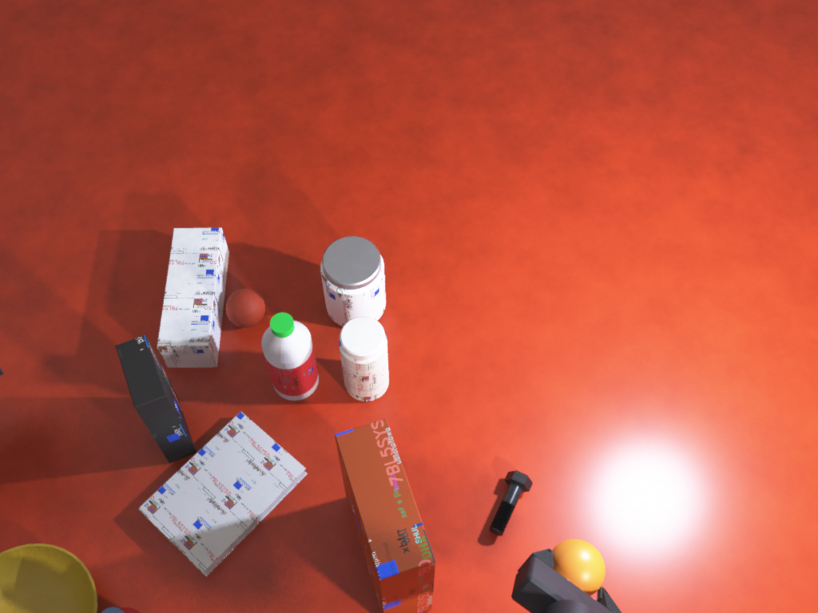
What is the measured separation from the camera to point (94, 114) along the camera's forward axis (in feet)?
5.226

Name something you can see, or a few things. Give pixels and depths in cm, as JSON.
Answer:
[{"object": "box", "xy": [194, 298], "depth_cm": 133.1}]

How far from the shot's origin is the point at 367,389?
128.3cm

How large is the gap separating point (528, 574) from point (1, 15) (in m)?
1.398

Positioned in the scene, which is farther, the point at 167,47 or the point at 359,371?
the point at 167,47

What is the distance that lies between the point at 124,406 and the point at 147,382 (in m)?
0.212

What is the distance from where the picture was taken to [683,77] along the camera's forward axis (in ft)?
5.354

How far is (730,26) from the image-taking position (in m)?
1.693

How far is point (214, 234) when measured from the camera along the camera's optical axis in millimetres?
1387

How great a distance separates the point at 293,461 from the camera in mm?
1257

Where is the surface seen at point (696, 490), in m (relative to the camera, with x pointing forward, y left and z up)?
(1.257, -0.385, -0.246)

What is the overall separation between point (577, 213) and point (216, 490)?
0.696 metres

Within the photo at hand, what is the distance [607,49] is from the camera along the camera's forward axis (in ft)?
5.466

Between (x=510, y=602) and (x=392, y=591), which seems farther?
(x=510, y=602)

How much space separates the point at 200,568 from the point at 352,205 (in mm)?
607

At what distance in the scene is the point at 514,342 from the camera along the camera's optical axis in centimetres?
137.1

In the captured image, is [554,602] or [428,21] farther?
[428,21]

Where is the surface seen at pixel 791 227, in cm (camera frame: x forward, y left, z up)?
(147.2, -59.9, 12.5)
